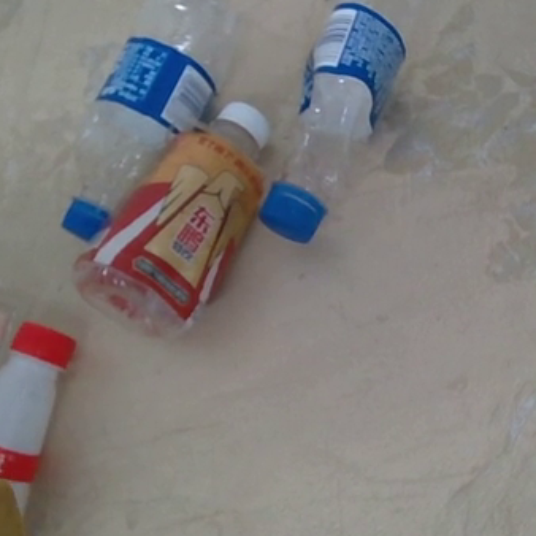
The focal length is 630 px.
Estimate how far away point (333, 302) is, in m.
0.324
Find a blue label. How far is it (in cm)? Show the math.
Pixel: (156, 81)
Edge pixels: (116, 65), (206, 104)
Size in the image = sqrt((206 - 116)^2 + (104 - 65)^2) = 98 px
Physical size ≈ 5.2 cm
Distance = focal length * physical size / size in the image = 630 * 5.2 / 98 = 33.4 cm
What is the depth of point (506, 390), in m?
0.288
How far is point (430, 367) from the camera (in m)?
0.301
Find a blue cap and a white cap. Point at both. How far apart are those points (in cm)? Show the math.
Blue cap: pixel (292, 213), depth ≈ 30.4 cm
White cap: pixel (240, 113), depth ≈ 34.3 cm
Offset across the image ≈ 6.7 cm
Depth offset = 34.3 - 30.4 = 3.9 cm
Distance = sqrt(offset across the image^2 + depth offset^2) = sqrt(6.7^2 + 3.9^2) = 7.8 cm
